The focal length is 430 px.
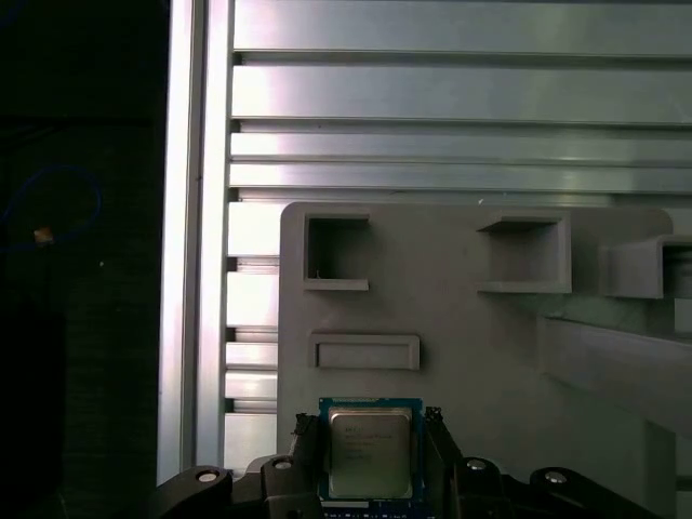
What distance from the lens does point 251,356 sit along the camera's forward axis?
24.3 centimetres

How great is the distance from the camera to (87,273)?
1.115 m

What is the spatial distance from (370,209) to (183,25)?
0.508 feet

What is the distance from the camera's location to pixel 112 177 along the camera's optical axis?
3.681 ft

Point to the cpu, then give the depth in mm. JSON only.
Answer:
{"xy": [369, 452], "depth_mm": 141}

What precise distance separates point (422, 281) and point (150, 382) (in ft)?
3.493

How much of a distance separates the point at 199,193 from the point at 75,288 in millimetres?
1073

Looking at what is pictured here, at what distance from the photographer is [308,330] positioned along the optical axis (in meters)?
0.235

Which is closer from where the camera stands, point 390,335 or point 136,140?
point 390,335

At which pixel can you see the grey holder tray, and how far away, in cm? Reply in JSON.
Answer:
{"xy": [476, 357], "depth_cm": 23.3}

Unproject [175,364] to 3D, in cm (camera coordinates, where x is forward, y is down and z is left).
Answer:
(24.1, 5.7, 9.7)

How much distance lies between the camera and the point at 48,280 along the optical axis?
3.657ft

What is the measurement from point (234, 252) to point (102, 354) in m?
1.060

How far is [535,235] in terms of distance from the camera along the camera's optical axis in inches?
8.63

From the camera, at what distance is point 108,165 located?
112.3cm

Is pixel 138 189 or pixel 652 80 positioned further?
pixel 138 189

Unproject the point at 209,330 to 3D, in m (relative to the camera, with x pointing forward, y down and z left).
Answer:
(0.243, 0.037, 0.078)

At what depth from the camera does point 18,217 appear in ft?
3.677
